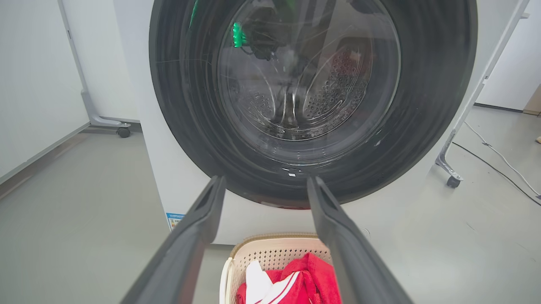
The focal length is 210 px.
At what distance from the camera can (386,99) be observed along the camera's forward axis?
0.340 m

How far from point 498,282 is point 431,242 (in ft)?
0.595

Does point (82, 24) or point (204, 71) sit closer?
point (204, 71)

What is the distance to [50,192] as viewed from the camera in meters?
0.625

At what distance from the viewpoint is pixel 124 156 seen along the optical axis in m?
0.812

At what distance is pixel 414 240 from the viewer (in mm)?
631

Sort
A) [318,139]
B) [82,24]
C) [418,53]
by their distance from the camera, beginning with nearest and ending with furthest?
1. [418,53]
2. [318,139]
3. [82,24]

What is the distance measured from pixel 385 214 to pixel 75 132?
3.746 ft

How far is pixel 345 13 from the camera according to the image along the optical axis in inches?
11.18

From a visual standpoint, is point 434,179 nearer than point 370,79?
No

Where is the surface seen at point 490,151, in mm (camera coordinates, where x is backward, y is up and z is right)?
(-1285, -13, 1422)

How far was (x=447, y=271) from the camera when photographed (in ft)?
1.800

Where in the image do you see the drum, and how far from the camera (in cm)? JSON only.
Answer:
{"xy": [337, 84], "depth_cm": 35.3}

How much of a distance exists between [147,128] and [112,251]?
368mm

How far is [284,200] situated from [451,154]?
126.1cm

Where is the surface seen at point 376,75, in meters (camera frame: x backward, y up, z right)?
(-0.328, 0.119, 0.169)

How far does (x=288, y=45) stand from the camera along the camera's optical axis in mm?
316

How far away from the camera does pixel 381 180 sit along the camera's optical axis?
35.5 cm
